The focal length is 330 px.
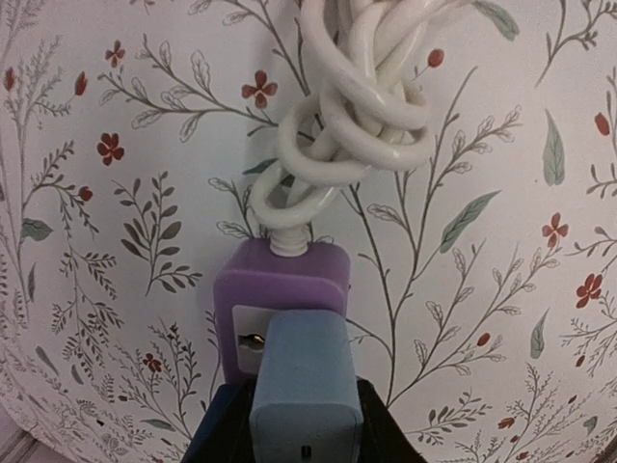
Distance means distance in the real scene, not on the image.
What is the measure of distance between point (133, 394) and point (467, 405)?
22.0 centimetres

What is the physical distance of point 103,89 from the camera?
12.8 cm

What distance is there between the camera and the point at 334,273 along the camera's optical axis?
11.3 cm

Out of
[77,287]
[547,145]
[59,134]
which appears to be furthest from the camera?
[77,287]

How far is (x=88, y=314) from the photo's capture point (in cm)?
17.4

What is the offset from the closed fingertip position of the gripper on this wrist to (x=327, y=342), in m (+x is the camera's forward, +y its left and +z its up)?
(-0.001, -0.006, 0.019)

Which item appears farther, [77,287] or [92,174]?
[77,287]

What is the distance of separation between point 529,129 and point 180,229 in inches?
6.19

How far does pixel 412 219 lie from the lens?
0.417 feet

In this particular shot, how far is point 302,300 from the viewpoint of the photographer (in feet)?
0.359

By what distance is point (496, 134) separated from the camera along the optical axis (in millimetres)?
111

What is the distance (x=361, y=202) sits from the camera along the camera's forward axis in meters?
0.128

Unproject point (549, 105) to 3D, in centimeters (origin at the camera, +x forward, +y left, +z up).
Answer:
(10.3, -10.0, 4.9)

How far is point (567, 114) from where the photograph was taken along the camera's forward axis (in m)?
0.102

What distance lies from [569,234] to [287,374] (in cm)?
13.5

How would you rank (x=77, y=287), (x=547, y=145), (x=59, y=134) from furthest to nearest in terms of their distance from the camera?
(x=77, y=287), (x=59, y=134), (x=547, y=145)

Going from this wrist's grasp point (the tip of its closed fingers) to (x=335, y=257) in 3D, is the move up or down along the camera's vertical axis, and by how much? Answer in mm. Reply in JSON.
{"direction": "up", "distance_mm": 41}

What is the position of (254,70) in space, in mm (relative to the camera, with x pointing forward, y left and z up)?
(118, 20, 61)

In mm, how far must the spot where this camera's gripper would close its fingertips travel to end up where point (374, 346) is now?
65

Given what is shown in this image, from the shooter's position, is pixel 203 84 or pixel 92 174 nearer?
pixel 203 84

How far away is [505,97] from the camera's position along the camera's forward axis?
0.106 metres

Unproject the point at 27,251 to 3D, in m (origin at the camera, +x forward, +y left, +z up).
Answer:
(0.169, 0.190, -0.017)

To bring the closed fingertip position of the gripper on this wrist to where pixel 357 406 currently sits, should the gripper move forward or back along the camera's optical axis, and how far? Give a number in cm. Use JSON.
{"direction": "back", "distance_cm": 2.3}

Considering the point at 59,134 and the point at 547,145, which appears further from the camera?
the point at 59,134

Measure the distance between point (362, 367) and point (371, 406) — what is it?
8.2 centimetres

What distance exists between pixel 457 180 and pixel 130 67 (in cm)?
14.9

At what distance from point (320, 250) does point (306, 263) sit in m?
0.014
